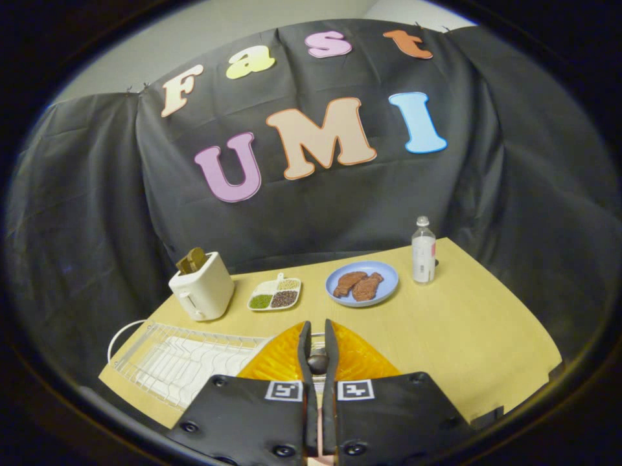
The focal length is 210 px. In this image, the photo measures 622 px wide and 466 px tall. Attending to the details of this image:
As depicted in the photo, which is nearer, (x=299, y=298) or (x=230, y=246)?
(x=299, y=298)

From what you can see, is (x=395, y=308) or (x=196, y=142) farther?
(x=196, y=142)

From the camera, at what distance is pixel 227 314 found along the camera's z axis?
0.565 m

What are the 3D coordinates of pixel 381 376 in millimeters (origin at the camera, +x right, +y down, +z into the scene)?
(30, 71, 67)

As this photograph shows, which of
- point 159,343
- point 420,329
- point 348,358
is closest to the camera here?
point 348,358

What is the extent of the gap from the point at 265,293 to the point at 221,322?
17.2 centimetres

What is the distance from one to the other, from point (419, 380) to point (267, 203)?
0.845 meters

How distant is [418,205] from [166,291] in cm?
120.2

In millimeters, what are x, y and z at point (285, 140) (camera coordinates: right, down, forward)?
(-100, -405, 737)

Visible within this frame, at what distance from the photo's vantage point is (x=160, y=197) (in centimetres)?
83.6

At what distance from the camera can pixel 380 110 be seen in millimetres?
630

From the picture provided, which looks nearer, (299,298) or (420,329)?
(420,329)

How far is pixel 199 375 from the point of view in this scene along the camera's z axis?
0.316m

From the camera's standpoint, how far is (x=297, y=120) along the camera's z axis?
0.698m

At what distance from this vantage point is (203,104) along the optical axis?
0.702m

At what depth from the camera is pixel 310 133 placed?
0.712 metres

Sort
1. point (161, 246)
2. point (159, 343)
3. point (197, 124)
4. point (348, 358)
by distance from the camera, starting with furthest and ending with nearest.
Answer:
point (161, 246)
point (197, 124)
point (159, 343)
point (348, 358)

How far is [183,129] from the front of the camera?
29.43 inches

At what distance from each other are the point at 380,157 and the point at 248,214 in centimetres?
58.7

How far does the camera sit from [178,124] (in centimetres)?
73.8

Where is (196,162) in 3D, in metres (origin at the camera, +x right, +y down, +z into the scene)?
(-0.515, -0.370, 0.805)

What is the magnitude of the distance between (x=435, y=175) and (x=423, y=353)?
667mm

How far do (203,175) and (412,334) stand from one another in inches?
39.03
